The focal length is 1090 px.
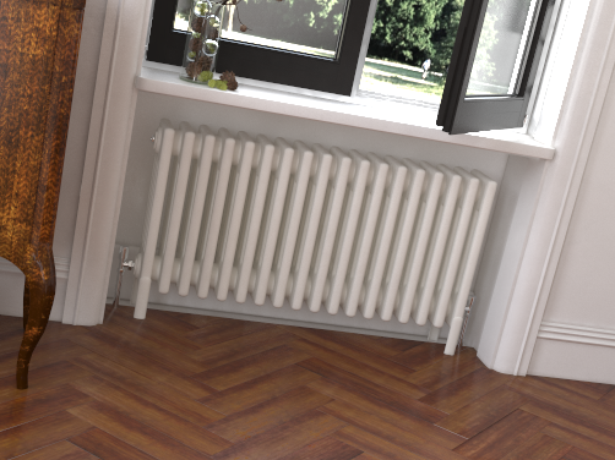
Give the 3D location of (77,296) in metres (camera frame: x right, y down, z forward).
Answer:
(-0.81, 0.24, 3.81)

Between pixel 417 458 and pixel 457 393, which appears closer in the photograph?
pixel 417 458

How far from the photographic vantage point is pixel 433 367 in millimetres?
4165

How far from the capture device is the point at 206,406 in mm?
3395

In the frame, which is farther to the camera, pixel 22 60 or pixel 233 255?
pixel 233 255

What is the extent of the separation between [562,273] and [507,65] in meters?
0.84

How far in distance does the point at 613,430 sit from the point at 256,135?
5.67 ft

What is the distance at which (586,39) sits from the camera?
3967 millimetres

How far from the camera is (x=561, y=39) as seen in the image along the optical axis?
13.4ft

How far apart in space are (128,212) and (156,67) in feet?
1.93

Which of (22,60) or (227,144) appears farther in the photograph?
(227,144)

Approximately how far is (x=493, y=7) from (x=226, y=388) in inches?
61.2

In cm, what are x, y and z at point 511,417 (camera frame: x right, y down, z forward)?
(72, 67, 383)

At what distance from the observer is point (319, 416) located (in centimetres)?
350

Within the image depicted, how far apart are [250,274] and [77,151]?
0.81 meters

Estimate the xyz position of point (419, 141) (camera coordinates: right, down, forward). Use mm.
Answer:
(446, -352, 4358)

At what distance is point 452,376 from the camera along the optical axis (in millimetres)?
4117

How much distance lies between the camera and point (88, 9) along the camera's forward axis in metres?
3.59

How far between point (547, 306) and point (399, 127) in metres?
0.97

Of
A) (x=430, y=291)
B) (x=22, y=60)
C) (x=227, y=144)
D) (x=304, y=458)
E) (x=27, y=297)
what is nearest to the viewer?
(x=22, y=60)

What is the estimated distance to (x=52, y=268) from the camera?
10.3ft

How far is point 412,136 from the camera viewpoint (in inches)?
162

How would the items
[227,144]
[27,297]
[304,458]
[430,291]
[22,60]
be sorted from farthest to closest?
[430,291]
[227,144]
[27,297]
[304,458]
[22,60]
